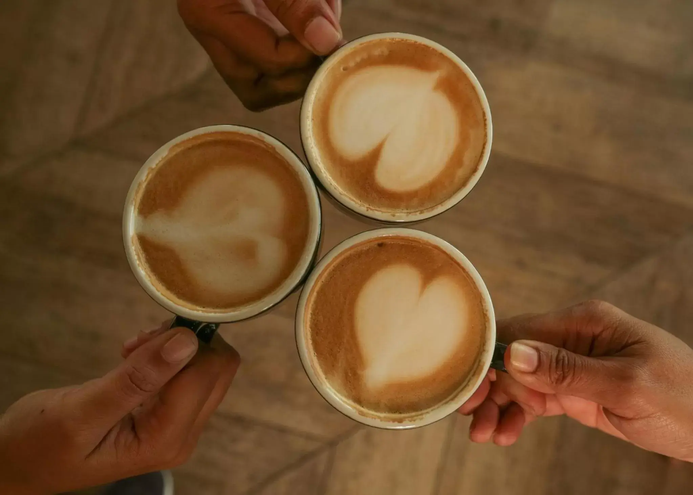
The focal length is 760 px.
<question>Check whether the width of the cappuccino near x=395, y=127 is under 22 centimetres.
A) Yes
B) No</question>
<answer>A</answer>
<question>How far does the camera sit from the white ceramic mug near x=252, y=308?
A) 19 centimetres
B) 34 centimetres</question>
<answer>B</answer>
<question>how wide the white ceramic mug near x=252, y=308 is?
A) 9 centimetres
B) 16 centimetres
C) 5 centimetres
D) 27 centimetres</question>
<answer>A</answer>
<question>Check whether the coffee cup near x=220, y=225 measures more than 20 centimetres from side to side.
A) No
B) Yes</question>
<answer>A</answer>
